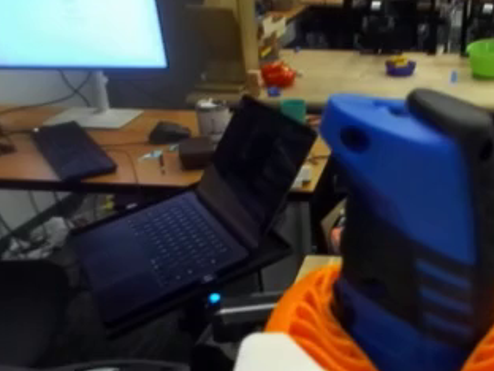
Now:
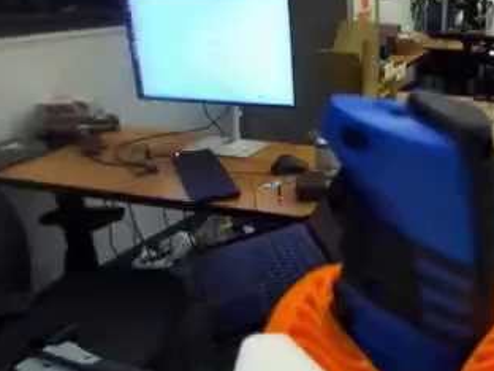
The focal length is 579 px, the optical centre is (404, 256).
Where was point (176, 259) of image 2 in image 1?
[54, 247]
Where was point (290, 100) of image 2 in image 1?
[161, 62]
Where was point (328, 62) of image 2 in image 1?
[200, 19]
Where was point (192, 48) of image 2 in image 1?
[38, 7]
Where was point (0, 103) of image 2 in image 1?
out of view
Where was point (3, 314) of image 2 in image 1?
out of view
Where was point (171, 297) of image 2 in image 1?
[52, 288]
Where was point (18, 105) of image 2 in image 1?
out of view
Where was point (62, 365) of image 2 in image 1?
out of view
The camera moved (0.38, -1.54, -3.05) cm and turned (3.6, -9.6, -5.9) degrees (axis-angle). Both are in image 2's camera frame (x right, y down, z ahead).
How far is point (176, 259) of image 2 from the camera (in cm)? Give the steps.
Match in image 1: (54, 247)
Lens distortion: small
With the camera's turn undone = (54, 247) rotated by (-3.6, 9.6, 5.9) degrees = (176, 254)
Disparity in y = 254 - 259 = -5 px, too small to triangulate
Depth ≈ 306.8 cm
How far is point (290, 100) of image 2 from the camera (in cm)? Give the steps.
Match in image 1: (161, 62)
Lens distortion: small
With the camera's turn undone = (161, 62) rotated by (-3.6, 9.6, 5.9) degrees = (289, 93)
Disparity in y = 93 - 100 = -7 px, too small to triangulate
Depth ≈ 189.0 cm
